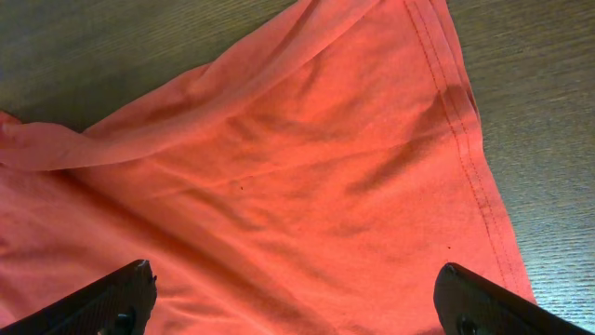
Check which of pixel x=30, y=285 and pixel x=208, y=154 is farther from the camera.
A) pixel x=208, y=154
B) pixel x=30, y=285
B)
For pixel x=133, y=121 and pixel x=414, y=270, whose distance to the camera is larger?
A) pixel x=133, y=121
B) pixel x=414, y=270
A)
Give an estimate of the distance between pixel x=249, y=250 and pixel x=30, y=285.
A) 0.25 m
B) 0.52 m
C) 0.12 m
A)
From the camera's point of view, which is nearer: pixel x=392, y=191 or pixel x=179, y=154?
A) pixel x=179, y=154
B) pixel x=392, y=191
B)
If I drew a straight line from pixel x=414, y=270 to pixel x=392, y=191, how long would it be?
A) 0.02 m
B) 0.04 m
C) 0.10 m
D) 0.06 m
D)
Estimate depth: pixel x=249, y=250.
A) 0.16 m
B) 0.24 m
B)
